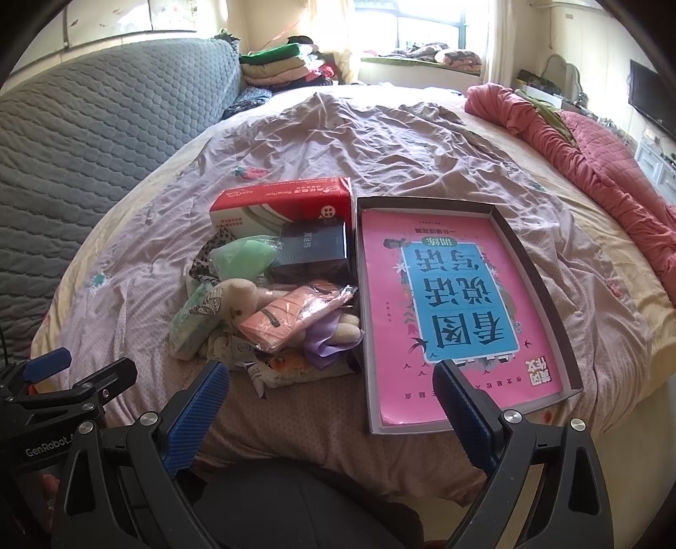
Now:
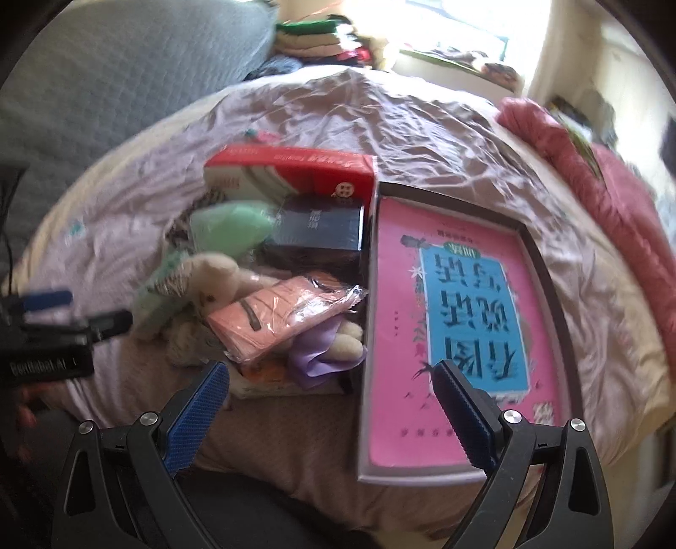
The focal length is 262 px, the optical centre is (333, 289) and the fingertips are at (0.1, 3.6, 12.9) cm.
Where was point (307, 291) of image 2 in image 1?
[310, 295]
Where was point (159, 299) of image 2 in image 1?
[196, 321]
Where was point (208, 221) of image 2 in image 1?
[225, 255]
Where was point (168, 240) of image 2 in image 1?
[191, 276]
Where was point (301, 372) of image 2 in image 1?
[314, 355]
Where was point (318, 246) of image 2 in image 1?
[314, 260]
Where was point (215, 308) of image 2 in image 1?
[243, 318]
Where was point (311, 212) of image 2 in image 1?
[304, 235]
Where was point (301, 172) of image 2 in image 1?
[290, 204]
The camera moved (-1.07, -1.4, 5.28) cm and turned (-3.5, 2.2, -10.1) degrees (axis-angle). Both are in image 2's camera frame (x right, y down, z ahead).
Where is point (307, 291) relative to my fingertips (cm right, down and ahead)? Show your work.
In image 1: (310, 295)
Lens distortion: small
Corrected for the turn = (310, 295) rotated by (3.5, -2.2, 10.1) degrees = (301, 274)
Parallax in y = 274 - 291 = -17 px
Pixels from centre = 274 - 289 = -15 px
Depth = (focal length × move down - pixels from centre × move ahead) / parallax = (262 × (-1.4) - (-15) × 5.28) / (-17) = (-366.8 - (-79.2)) / (-17) = -287.6 / (-17) = 16.9 cm
Right of the camera = (x - centre x) × depth / focal length = (307 - 333) × 16.9 / 262 = -1.7 cm
Down from the camera = (y - centre y) × depth / focal length = (291 - 289) × 16.9 / 262 = 0.1 cm
From the fingertips = (right, down, depth) - fingertips = (-1.7, 0.1, 16.9) - (0.1, 3.6, 12.9) = (-1.8, -3.5, 4.0) cm
Between the fingers? no
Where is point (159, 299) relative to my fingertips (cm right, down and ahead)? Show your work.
In image 1: (196, 321)
Lens distortion: too large to triangulate
Depth ≈ 17.2 cm
Right of the camera ≈ -13.7 cm
Down from the camera ≈ 0.8 cm
From the fingertips = (right, down, depth) - fingertips = (-13.7, 0.8, 17.2) - (0.1, 3.6, 12.9) = (-13.8, -2.8, 4.3) cm
Between the fingers? no
